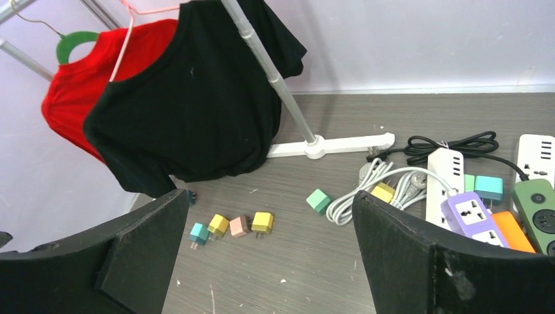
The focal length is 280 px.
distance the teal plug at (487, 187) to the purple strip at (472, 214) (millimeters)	105
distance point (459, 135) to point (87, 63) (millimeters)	775
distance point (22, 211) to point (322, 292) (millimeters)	782
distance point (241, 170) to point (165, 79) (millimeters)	332
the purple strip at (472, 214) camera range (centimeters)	43.6
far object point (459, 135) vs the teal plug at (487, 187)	point (459, 135)
